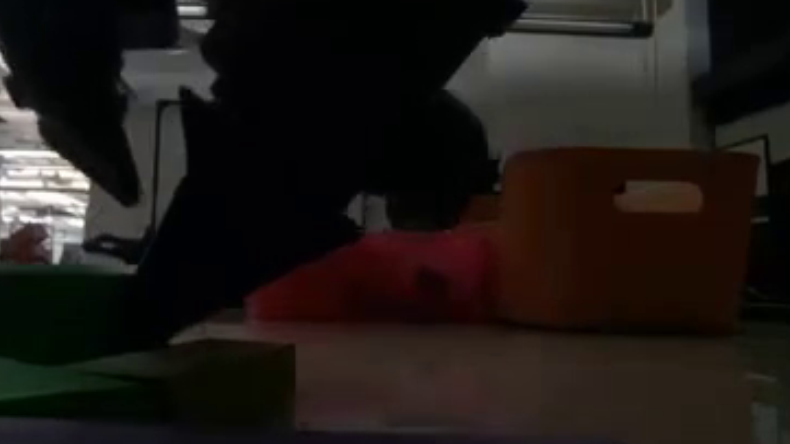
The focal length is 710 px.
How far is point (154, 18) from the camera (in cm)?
43.6
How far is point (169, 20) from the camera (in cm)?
44.1
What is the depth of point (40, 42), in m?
0.41
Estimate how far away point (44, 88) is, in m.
0.39
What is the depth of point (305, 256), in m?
0.19
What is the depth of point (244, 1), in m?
0.12
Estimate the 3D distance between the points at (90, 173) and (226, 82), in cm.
33.3
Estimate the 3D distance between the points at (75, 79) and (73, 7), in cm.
5.6
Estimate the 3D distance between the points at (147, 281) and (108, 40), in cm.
28.8
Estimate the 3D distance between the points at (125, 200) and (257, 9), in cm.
32.7
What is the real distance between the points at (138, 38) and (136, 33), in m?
0.006
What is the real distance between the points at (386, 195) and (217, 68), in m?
0.04
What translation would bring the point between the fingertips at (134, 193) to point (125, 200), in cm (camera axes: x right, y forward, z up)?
-0.8, 1.2, -0.4
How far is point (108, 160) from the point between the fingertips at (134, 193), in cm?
2.9
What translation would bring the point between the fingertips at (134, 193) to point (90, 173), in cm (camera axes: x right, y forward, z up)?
-3.0, 1.5, 1.2
